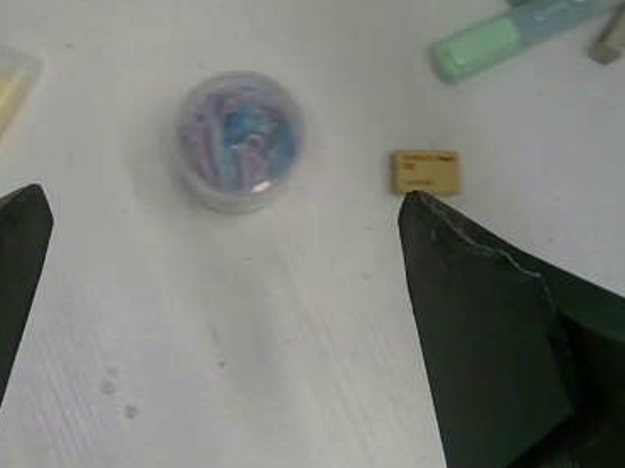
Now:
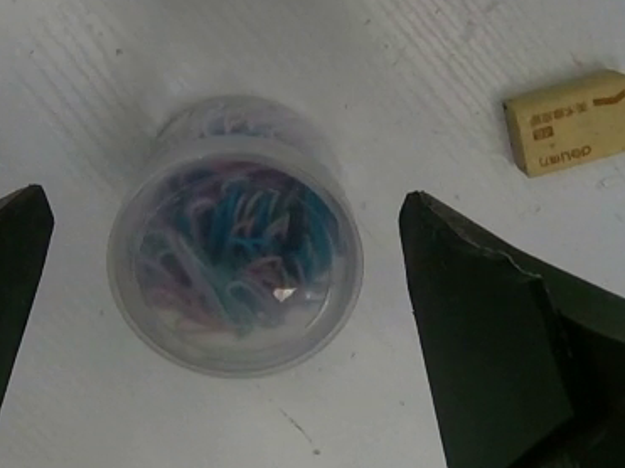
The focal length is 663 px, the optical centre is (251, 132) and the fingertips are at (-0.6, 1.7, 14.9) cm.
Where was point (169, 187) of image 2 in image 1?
[214, 96]
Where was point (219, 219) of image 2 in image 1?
[237, 117]
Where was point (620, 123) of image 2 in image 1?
[449, 173]
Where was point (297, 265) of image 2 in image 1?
[270, 154]
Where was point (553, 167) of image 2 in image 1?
[411, 187]
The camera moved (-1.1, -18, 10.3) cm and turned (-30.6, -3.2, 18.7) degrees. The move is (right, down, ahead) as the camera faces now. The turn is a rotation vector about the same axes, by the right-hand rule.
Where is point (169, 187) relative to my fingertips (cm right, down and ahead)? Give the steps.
Match in image 1: (214, 96)
Lens distortion: small
With the camera's turn undone = (214, 96) rotated by (30.6, 3.2, -18.7) degrees = (170, -290)
Shift in y = -290 - 187 = -477 px
Pixels from centre = -290 - 132 = -422 px
Depth = (focal length · move down - pixels from centre · move ahead) / shift = (663 · (-18) - (-422) · 10.3) / (-477) = (-11934 - (-4346.6)) / (-477) = -7587.4 / (-477) = 15.9 cm
Right of the camera = (x - centre x) · depth / focal length = (169 - 251) · 15.9 / 663 = -2.0 cm
Down from the camera = (y - centre y) · depth / focal length = (187 - 132) · 15.9 / 663 = 1.3 cm
Offset = (right, down, depth) - fingertips = (-2.0, 1.3, 15.9) - (-0.6, 1.7, 14.9) = (-1.4, -0.4, 1.0) cm
Would the fingertips close on that exact spot? maybe
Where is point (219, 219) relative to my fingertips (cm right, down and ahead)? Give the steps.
Match in image 1: (237, 117)
Lens distortion: small
With the camera's turn undone = (237, 117) rotated by (30.6, 3.2, -18.7) degrees = (205, -273)
Shift in y = -273 - 219 = -492 px
Pixels from centre = -273 - 132 = -405 px
Depth = (focal length · move down - pixels from centre · move ahead) / shift = (663 · (-18) - (-405) · 10.3) / (-492) = (-11934 - (-4171.5)) / (-492) = -7762.5 / (-492) = 15.8 cm
Right of the camera = (x - centre x) · depth / focal length = (219 - 251) · 15.8 / 663 = -0.8 cm
Down from the camera = (y - centre y) · depth / focal length = (219 - 132) · 15.8 / 663 = 2.1 cm
Offset = (right, down, depth) - fingertips = (-0.8, 2.1, 15.8) - (-0.6, 1.7, 14.9) = (-0.2, 0.4, 0.9) cm
Would the fingertips close on that exact spot? yes
